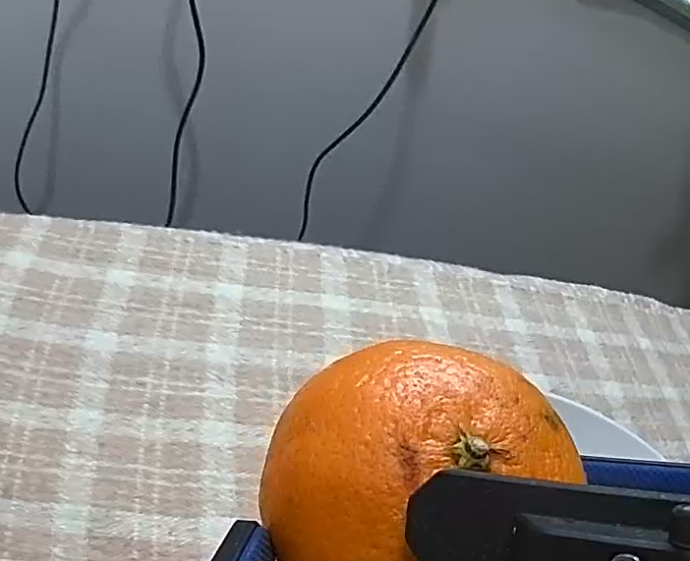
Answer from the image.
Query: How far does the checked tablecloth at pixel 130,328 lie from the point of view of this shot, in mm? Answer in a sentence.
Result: Looking through the camera, the checked tablecloth at pixel 130,328 is about 236 millimetres away.
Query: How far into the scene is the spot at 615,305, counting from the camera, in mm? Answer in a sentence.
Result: The range from the camera to the spot at 615,305 is 360 millimetres.
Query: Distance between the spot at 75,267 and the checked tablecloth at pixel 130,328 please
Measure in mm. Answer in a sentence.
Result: The checked tablecloth at pixel 130,328 lies at a distance from the spot at 75,267 of about 46 millimetres.
